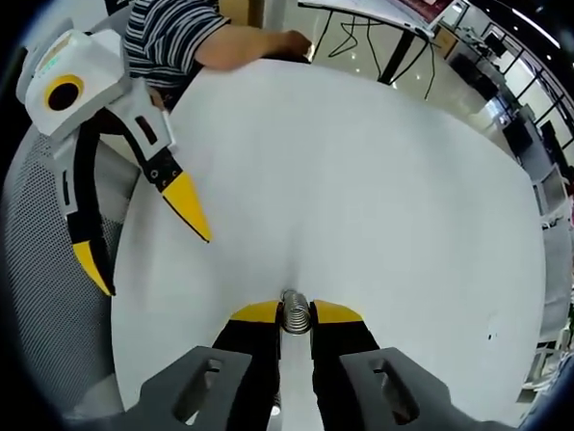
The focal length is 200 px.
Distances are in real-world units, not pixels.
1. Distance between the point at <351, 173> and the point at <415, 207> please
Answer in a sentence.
The segment joining the point at <351, 173> and the point at <415, 207> has a length of 101 mm.
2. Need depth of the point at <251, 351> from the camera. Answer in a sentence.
The point at <251, 351> has a depth from the camera of 62 mm.
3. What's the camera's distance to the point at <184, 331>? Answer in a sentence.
The point at <184, 331> lies at roughly 162 mm from the camera.
